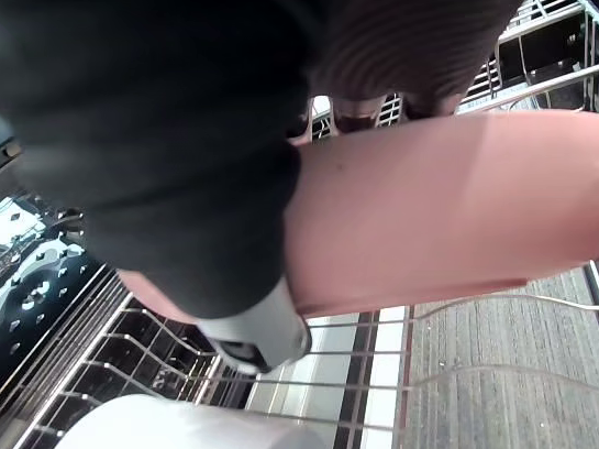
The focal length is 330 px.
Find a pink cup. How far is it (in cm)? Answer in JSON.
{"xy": [473, 208], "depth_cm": 7.9}
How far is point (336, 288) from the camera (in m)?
0.087
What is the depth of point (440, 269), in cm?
8.5
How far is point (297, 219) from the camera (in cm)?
8.0
